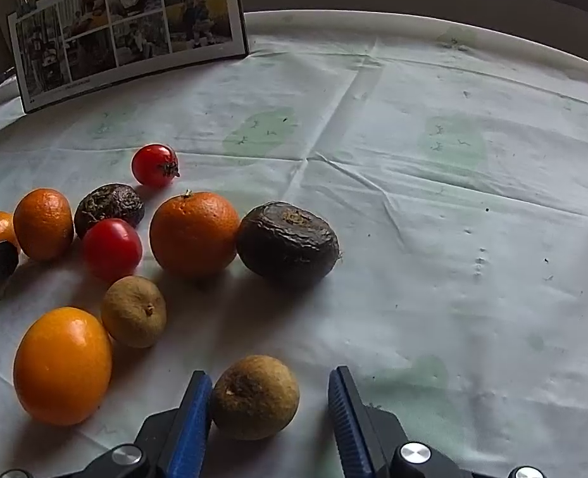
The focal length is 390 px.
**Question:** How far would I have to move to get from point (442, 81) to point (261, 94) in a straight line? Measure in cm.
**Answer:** 15.2 centimetres

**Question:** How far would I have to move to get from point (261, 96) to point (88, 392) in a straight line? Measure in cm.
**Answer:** 25.0 centimetres

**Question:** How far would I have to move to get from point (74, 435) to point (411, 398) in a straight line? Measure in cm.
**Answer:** 12.4 centimetres

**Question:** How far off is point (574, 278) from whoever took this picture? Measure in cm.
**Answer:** 14.4 centimetres

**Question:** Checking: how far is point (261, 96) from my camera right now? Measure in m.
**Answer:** 0.294 metres

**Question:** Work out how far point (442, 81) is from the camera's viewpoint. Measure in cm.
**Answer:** 29.6 centimetres

